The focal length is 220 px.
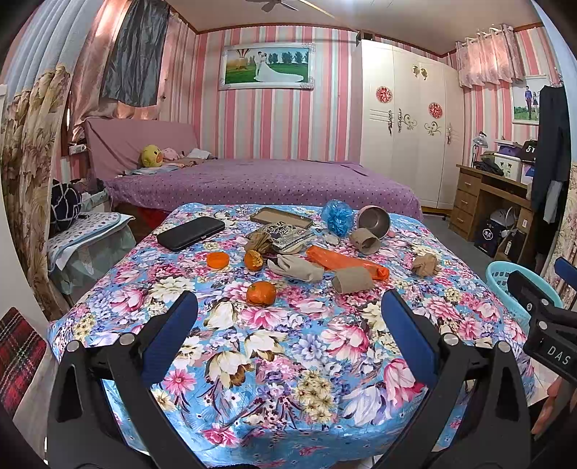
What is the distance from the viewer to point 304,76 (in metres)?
2.503

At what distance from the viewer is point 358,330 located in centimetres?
24.2

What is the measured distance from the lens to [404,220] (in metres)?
0.585

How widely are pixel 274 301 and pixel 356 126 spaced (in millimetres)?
2734

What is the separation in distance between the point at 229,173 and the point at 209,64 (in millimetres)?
2381

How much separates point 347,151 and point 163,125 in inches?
94.72

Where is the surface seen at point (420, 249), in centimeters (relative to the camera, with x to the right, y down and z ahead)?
(28.6, 3.4, 42.5)

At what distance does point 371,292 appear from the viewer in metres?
0.309

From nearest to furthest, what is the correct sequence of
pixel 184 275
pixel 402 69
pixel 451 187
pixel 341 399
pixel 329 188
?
pixel 341 399 < pixel 184 275 < pixel 329 188 < pixel 402 69 < pixel 451 187

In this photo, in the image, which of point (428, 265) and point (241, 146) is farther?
point (241, 146)

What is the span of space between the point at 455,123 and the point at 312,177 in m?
2.506

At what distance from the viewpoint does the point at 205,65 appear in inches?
95.19

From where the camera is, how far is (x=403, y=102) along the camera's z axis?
206.9cm

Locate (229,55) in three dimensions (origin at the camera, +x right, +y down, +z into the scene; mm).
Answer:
(-838, -2557, 2366)

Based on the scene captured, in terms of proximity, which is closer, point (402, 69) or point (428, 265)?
point (428, 265)

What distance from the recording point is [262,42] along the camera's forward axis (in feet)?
7.511

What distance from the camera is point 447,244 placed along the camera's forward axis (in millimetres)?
1673

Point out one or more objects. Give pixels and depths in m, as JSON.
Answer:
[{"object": "floral table", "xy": [288, 362], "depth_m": 0.202}, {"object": "paper wad", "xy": [426, 265], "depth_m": 0.333}, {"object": "cardboard tube", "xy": [353, 281], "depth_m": 0.302}]
